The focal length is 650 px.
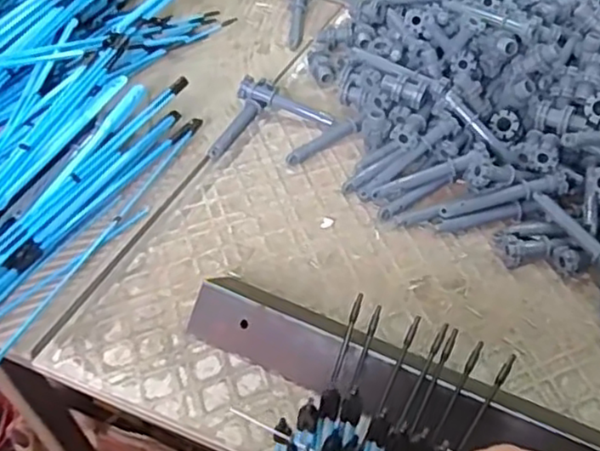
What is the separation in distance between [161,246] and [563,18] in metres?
0.383

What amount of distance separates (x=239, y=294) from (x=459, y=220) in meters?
0.170

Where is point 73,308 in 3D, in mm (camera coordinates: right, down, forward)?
(-148, 53, 467)

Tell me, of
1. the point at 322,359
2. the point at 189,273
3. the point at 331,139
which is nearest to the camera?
the point at 322,359

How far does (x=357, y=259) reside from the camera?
47.3cm

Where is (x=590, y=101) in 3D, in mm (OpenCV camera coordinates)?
(221, -94, 465)

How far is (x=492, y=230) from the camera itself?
47.8cm

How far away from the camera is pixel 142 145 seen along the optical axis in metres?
0.545

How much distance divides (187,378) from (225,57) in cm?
34.2

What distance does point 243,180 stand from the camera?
0.537 meters

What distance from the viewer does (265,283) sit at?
46.7cm

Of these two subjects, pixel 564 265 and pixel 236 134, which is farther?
pixel 236 134

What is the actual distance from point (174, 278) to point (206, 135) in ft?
0.486

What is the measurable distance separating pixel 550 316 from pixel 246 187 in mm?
251

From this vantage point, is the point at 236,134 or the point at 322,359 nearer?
the point at 322,359

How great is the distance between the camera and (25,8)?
2.047 ft

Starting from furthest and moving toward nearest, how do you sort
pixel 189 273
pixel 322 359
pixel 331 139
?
pixel 331 139, pixel 189 273, pixel 322 359

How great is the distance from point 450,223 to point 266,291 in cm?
14.3

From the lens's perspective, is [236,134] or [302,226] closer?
[302,226]

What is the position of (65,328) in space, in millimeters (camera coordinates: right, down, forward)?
(-149, 64, 458)

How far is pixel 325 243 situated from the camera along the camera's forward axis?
485mm

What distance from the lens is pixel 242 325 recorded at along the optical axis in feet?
1.410

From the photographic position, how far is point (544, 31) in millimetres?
513
